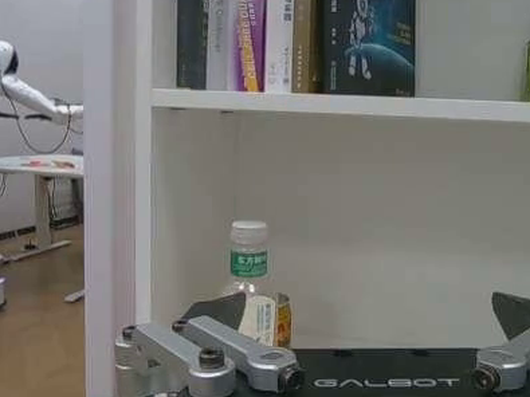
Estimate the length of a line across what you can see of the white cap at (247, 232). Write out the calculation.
Actual size ~ 3.9 cm
Edges: (231, 232), (267, 232)
Size in pixels = 267 - 231 = 36 px
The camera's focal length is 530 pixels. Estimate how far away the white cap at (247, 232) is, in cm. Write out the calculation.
Distance from the camera = focal length * actual size / size in pixels = 530 * 3.9 / 36 = 57.4 cm
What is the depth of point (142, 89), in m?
0.54
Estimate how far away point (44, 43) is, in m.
4.66
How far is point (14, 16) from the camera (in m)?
4.31
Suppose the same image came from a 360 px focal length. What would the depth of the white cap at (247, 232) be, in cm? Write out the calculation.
Distance from the camera = focal length * actual size / size in pixels = 360 * 3.9 / 36 = 39.0 cm
